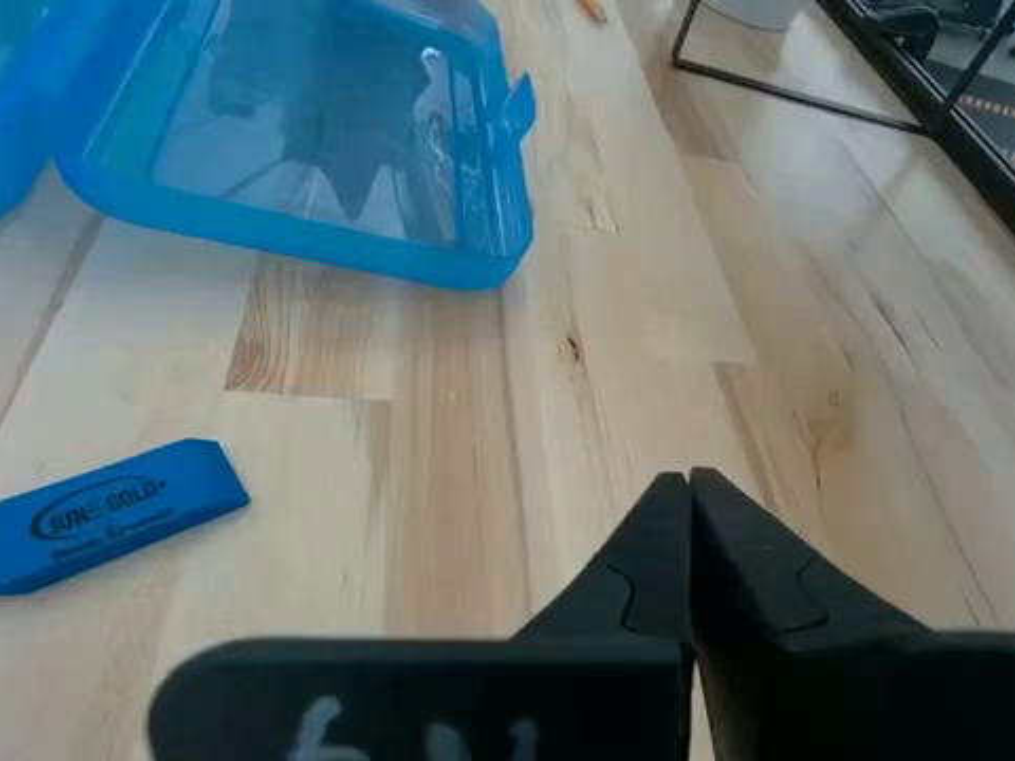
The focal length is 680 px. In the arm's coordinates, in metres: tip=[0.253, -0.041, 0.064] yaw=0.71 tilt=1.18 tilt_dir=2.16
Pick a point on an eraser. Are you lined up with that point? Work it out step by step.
Eraser: pixel (102, 508)
Going straight down, the gripper lands at: (562, 688)
Gap right in the picture ≈ -0.109 m
Gap up in the picture ≈ 0.021 m
Picture right, in the arm's axes = (cos(yaw), sin(yaw)) = (cos(0.71), sin(0.71)) = (0.758, 0.652)
Picture up, in the arm's axes = (-sin(yaw), cos(yaw)) = (-0.652, 0.758)
Move = gap right × picture right + gap up × picture up = -0.109 × (0.758, 0.652) + 0.021 × (-0.652, 0.758) = (-0.096, -0.055) m
Goal = tip + move = (0.253, -0.041) + (-0.096, -0.055) = (0.157, -0.096) m
Length of the move = √((-0.096)² + (-0.055)²) = 0.111 m
Lined up (within 0.02 m)? 0.111 ≥ 0.02, so no
